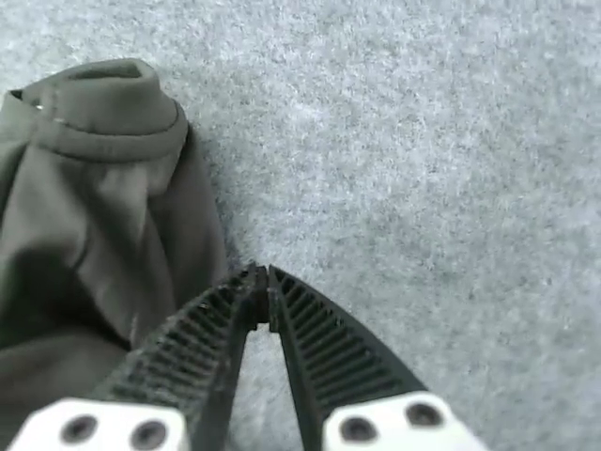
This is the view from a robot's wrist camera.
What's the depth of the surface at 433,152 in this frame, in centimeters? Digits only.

17.9

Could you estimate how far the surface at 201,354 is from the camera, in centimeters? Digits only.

9.4

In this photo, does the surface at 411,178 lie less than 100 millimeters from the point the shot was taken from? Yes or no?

No

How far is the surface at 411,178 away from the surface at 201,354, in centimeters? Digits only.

11.7

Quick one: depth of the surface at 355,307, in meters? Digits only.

0.169

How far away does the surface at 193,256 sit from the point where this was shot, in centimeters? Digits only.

16.0

